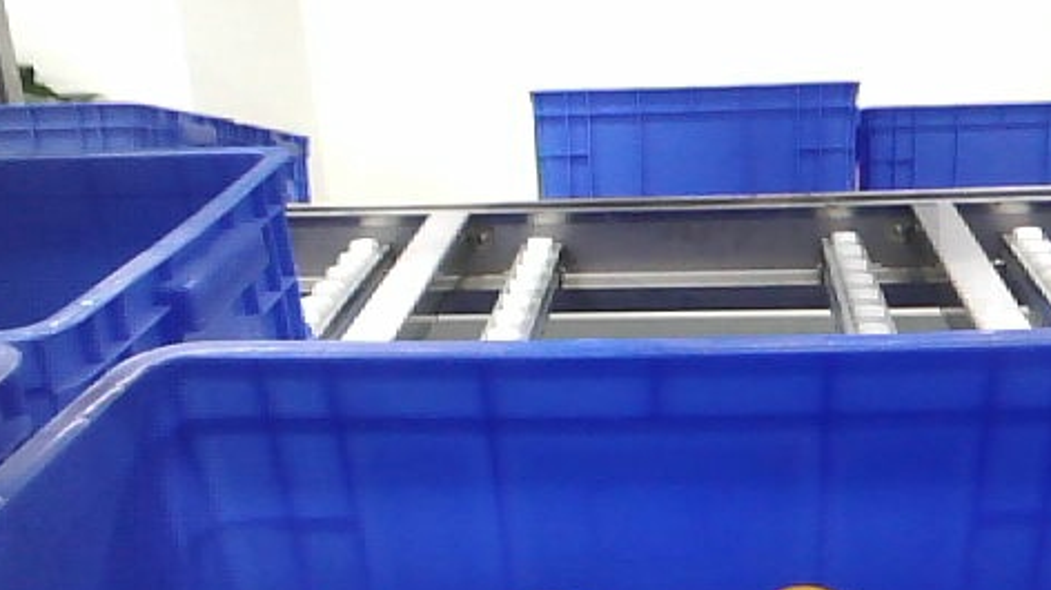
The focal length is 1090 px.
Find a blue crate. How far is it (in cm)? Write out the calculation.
Pixel: (767, 139)
Opposite edges: (536, 146), (852, 136)
Apparent size = sqrt((852 - 536)**2 + (146 - 136)**2) = 316 px
Actual size ~ 38.9 cm
Distance from the camera = focal length * actual size / apparent size = 1090 * 38.9 / 316 = 134.2 cm
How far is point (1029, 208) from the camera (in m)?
1.02
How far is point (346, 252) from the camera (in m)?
1.06
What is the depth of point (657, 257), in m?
1.05
